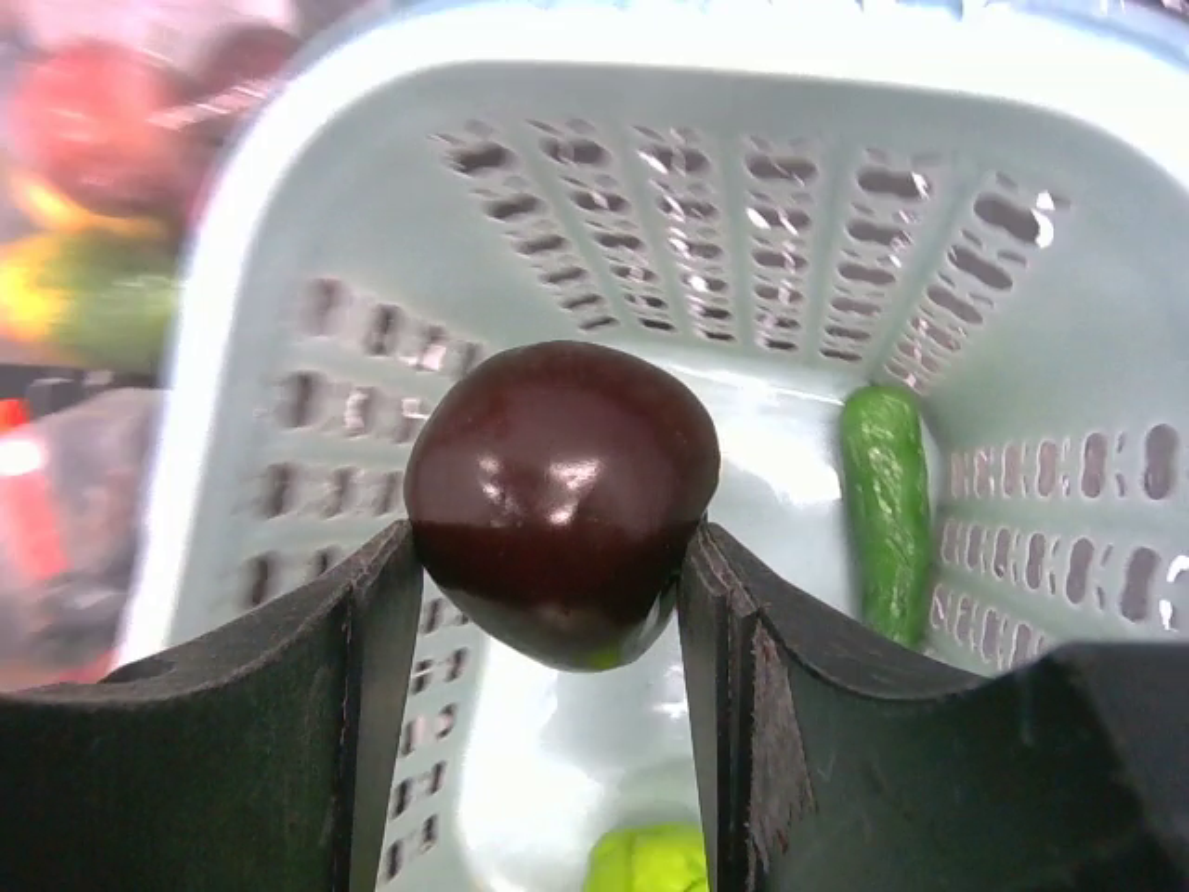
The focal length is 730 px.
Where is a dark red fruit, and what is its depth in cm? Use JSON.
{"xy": [561, 487], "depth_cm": 12.5}
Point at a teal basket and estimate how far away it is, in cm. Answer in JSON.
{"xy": [781, 223], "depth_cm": 16.7}
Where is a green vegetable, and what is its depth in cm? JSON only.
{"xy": [888, 511], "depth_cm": 24.0}
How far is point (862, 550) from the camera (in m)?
0.251
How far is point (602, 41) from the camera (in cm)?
12.4
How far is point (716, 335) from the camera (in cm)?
25.5
